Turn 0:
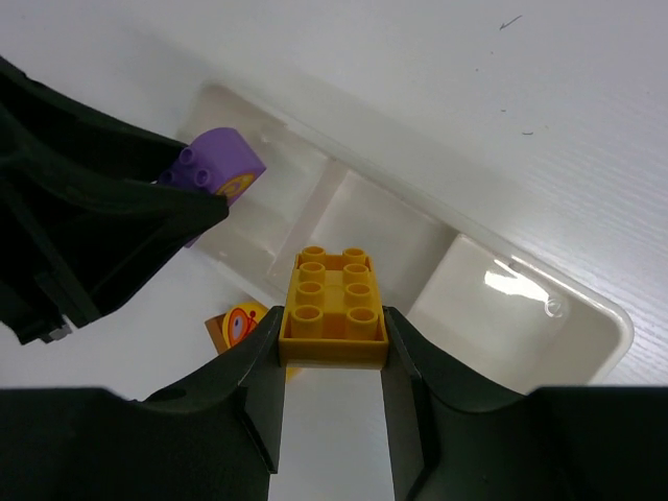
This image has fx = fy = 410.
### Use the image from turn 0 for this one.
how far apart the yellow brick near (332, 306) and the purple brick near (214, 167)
They're about 11 cm apart.

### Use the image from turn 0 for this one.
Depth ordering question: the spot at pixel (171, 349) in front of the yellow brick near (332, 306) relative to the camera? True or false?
false

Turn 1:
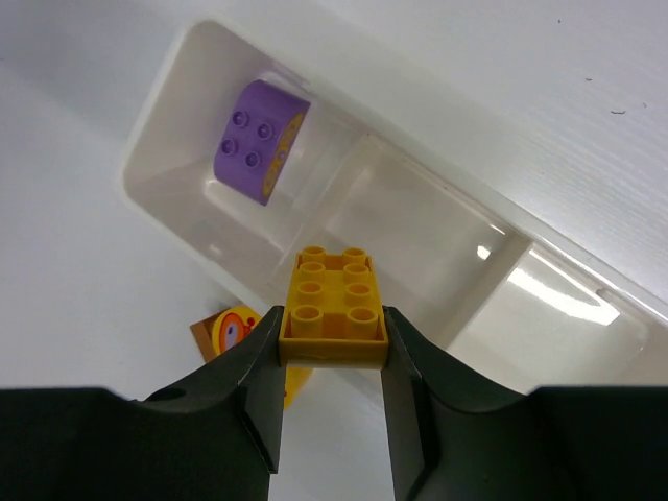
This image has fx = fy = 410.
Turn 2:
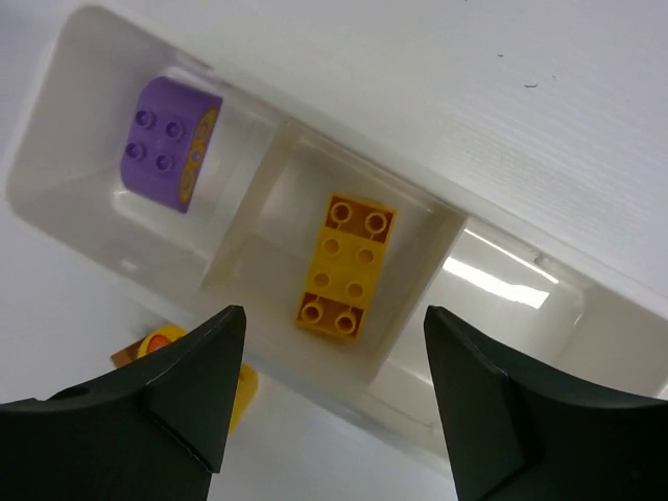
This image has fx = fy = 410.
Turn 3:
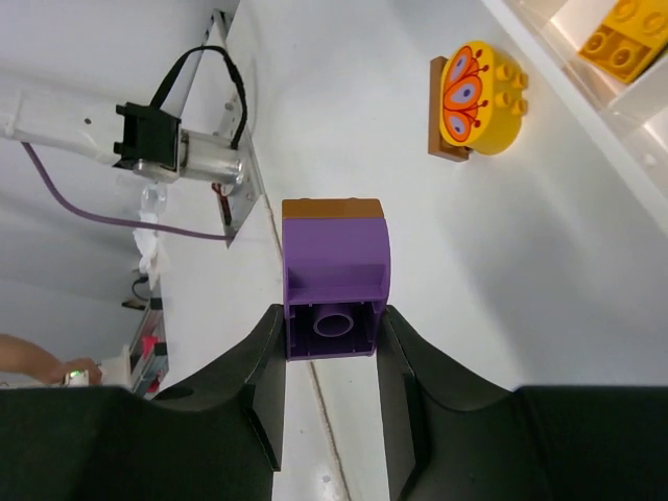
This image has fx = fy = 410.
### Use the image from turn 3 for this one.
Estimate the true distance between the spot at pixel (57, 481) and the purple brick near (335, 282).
Estimated: 9 cm.

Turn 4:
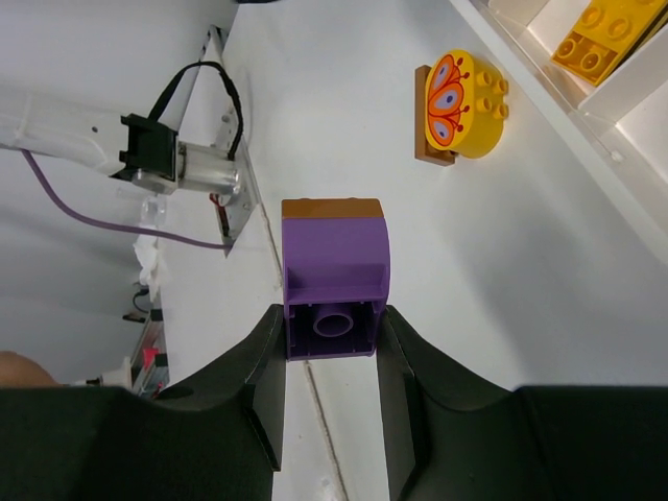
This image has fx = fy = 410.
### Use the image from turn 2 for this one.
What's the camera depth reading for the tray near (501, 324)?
It's 21 cm away.

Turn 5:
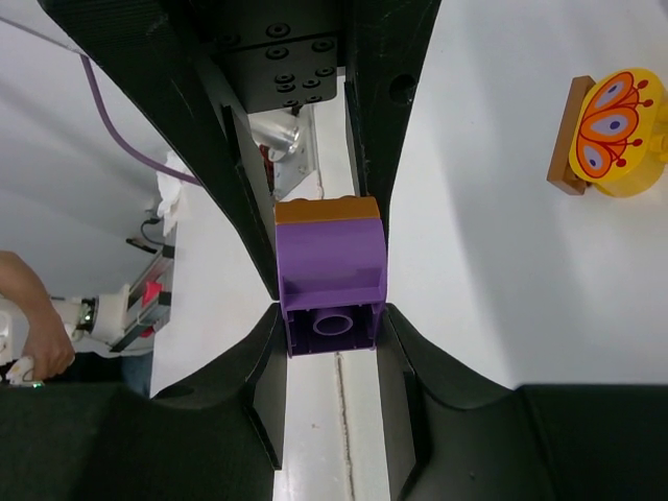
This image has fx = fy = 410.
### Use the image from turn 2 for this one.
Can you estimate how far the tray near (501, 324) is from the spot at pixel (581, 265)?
It's about 7 cm.

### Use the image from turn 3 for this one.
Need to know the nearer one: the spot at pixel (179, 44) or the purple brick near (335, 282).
That would be the purple brick near (335, 282).

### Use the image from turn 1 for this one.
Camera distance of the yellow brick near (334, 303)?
14 cm or so.

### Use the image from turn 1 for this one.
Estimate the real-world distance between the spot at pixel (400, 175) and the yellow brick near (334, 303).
Looks like 10 cm.

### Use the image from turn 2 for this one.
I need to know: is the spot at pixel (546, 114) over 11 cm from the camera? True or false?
true

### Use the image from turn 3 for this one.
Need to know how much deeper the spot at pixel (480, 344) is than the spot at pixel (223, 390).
The spot at pixel (480, 344) is farther by 19 cm.

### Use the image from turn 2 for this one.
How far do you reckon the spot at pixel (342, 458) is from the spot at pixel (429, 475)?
I'd say 5 cm.

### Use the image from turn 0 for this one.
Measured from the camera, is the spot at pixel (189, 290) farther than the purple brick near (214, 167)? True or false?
true

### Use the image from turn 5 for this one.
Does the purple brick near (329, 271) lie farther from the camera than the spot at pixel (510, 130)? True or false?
false

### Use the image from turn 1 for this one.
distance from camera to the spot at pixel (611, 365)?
The depth is 20 cm.

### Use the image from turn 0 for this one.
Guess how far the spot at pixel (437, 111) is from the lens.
About 26 cm.

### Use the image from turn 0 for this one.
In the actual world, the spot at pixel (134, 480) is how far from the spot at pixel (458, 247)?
Around 24 cm, point to point.

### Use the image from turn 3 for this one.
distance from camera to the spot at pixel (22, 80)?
75 cm.

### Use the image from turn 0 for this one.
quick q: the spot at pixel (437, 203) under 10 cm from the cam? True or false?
false

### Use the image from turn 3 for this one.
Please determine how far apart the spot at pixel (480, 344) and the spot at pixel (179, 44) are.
I'd say 80 cm.

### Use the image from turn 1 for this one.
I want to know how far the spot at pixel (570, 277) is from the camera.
That's 20 cm.

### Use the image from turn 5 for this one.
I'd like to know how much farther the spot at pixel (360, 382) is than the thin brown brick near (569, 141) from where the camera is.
About 14 cm further away.

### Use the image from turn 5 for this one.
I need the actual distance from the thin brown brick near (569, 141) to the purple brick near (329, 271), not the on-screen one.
Roughly 19 cm.

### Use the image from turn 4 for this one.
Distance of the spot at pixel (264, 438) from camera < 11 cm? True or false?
true

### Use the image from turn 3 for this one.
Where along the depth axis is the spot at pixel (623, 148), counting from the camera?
15 cm, roughly.

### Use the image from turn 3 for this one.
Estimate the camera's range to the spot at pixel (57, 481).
It's 3 cm away.

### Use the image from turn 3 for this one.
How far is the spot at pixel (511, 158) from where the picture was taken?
The camera is 25 cm from the spot at pixel (511, 158).

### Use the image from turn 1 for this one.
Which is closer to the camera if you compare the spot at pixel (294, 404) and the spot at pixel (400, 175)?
Looks like the spot at pixel (400, 175).

